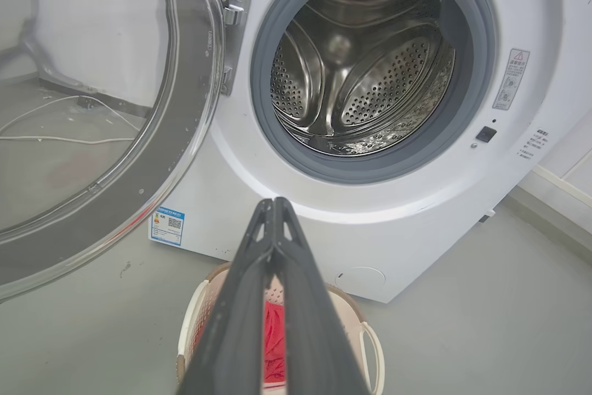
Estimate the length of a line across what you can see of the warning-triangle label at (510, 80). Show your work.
Real size ≈ 8.1 cm
Edge pixels: (501, 109), (521, 50)
Apparent size = √((521 − 501)² + (109 − 50)²) = 62 px
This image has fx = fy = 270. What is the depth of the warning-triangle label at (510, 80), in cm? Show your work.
Depth = focal length × real size / apparent size = 270 × 8.1 / 62 = 35.3 cm
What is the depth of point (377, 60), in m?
0.703
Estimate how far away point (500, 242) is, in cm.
114.5
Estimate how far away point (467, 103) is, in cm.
38.8
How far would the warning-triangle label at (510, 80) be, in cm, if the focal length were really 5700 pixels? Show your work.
Depth = focal length × real size / apparent size = 5700 × 8.1 / 62 = 744.7 cm
